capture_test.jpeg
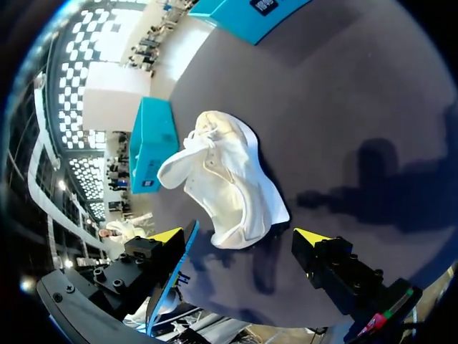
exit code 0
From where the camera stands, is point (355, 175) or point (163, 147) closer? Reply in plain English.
Of the two, point (355, 175) and point (163, 147), the one nearest the camera is point (355, 175).
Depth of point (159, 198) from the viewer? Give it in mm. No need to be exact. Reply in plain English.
From where the picture was taken, point (159, 198) is about 681 mm away.
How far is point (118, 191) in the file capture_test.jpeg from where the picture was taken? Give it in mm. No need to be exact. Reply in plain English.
The distance between the camera and point (118, 191) in the file capture_test.jpeg comes out to 5414 mm.
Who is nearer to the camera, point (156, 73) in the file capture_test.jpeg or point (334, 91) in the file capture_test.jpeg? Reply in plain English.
Of point (156, 73) in the file capture_test.jpeg and point (334, 91) in the file capture_test.jpeg, the one in front from the camera's view is point (334, 91) in the file capture_test.jpeg.
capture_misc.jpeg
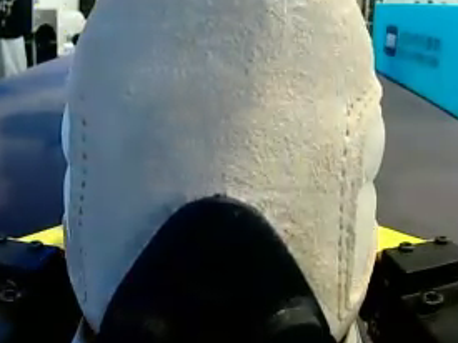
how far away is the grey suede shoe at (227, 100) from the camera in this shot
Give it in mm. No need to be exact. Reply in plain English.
The depth of the grey suede shoe at (227, 100) is 62 mm.
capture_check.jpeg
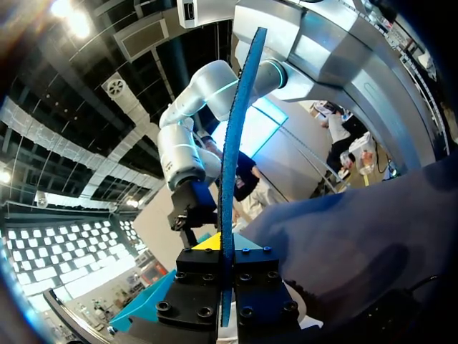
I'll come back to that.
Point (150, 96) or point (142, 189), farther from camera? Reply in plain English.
Of point (150, 96) and point (142, 189), the more distant from the viewpoint is point (142, 189).
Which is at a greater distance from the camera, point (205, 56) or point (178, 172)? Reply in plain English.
Of point (205, 56) and point (178, 172), the more distant from the viewpoint is point (205, 56).
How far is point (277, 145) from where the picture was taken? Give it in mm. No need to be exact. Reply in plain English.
From the lens, point (277, 145) is about 2260 mm away.
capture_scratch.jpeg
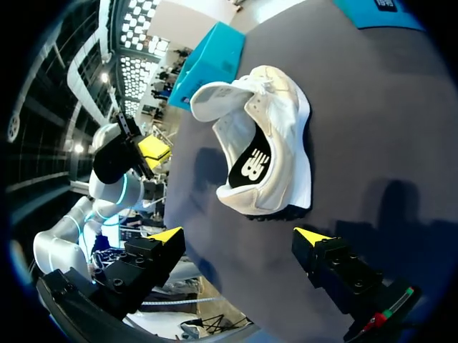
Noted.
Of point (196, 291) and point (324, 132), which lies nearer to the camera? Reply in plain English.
In this photo, of point (196, 291) and point (324, 132), the one closer to the camera is point (324, 132).
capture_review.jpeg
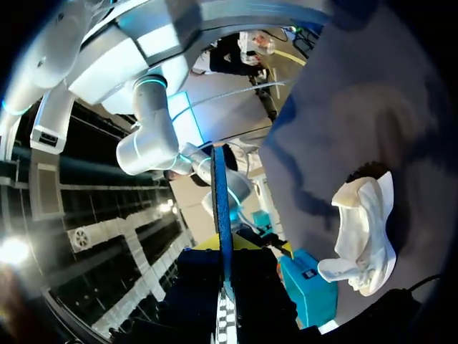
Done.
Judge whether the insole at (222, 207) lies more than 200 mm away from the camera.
No
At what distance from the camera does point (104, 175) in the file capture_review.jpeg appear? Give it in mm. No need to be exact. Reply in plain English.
Point (104, 175) in the file capture_review.jpeg sits 3501 mm from the camera.
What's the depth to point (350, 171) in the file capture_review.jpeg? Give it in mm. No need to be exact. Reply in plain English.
The camera is separated from point (350, 171) in the file capture_review.jpeg by 255 mm.
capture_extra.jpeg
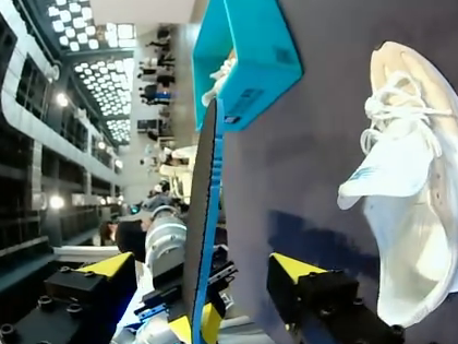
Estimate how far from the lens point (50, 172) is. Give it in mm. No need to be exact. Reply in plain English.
From the lens, point (50, 172) is about 5827 mm away.
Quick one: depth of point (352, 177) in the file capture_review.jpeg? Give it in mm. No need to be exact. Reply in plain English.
The picture puts point (352, 177) in the file capture_review.jpeg at a depth of 187 mm.
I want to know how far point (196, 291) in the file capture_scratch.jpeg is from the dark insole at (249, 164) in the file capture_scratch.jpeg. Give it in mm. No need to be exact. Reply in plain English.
A string stretched from point (196, 291) in the file capture_scratch.jpeg to the dark insole at (249, 164) in the file capture_scratch.jpeg would measure 2728 mm.
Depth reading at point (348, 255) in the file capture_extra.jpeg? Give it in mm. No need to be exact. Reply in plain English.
The depth of point (348, 255) in the file capture_extra.jpeg is 322 mm.
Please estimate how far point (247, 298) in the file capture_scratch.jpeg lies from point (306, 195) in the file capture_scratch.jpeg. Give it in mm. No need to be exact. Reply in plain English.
The real-world distance between point (247, 298) in the file capture_scratch.jpeg and point (306, 195) in the file capture_scratch.jpeg is approximately 258 mm.
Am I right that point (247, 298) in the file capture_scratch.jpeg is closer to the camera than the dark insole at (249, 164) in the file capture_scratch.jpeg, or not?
No
